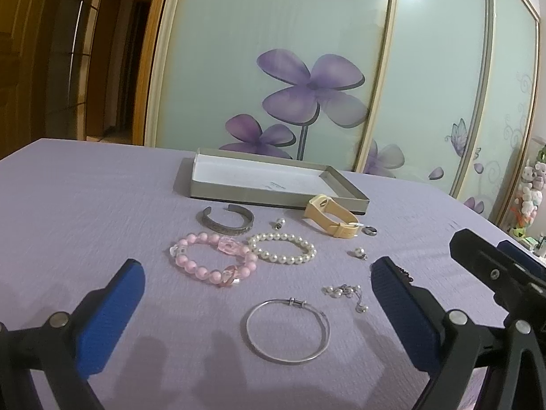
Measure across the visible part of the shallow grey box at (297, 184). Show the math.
Physical size ≈ 31.1 cm
Edges: (192, 172), (362, 192)
Apparent size = √((362 − 192)² + (192 − 172)²) = 171 px
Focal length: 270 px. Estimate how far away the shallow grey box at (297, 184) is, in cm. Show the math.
Depth = focal length × physical size / apparent size = 270 × 31.1 / 171 = 49.1 cm
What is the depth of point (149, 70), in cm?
78.5
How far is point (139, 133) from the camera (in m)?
0.858
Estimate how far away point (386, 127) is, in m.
1.088
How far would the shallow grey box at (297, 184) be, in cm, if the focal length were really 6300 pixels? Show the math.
Depth = focal length × physical size / apparent size = 6300 × 31.1 / 171 = 1145.8 cm
